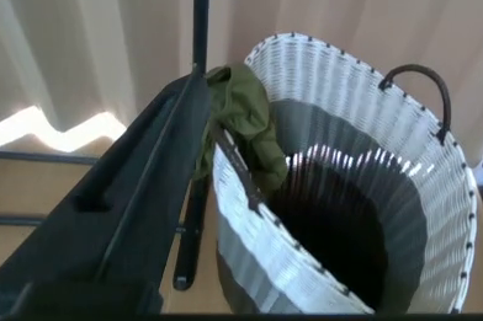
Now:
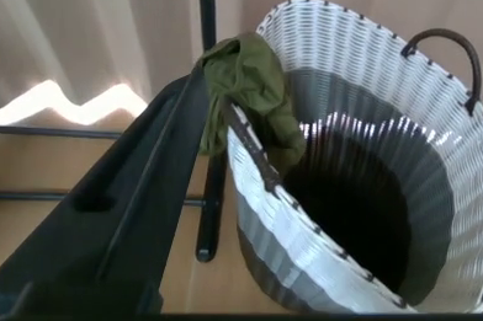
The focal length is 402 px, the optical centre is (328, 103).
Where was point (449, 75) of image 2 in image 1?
[422, 107]
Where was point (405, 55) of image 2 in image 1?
[383, 89]
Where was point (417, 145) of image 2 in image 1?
[392, 174]
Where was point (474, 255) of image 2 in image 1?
[445, 275]
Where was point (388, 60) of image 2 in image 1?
[367, 93]
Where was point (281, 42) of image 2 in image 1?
[267, 74]
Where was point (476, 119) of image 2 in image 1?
[446, 148]
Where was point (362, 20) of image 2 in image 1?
[343, 55]
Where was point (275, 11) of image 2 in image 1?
[262, 45]
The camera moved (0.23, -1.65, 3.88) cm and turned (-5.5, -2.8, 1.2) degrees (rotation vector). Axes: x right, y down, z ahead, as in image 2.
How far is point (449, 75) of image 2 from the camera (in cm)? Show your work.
Match in image 1: (422, 107)
Lens distortion: small
With the camera's turn undone = (422, 107) rotated by (5.5, 2.8, -1.2) degrees = (443, 66)
Disparity in y = 66 − 75 = -9 px, too small to triangulate
Estimated depth ≈ 57.6 cm
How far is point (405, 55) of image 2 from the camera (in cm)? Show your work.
Match in image 1: (383, 89)
Lens distortion: small
With the camera's turn undone = (383, 89) rotated by (5.5, 2.8, -1.2) degrees = (403, 48)
Disparity in y = 48 − 55 = -7 px, too small to triangulate
Estimated depth ≈ 62.8 cm
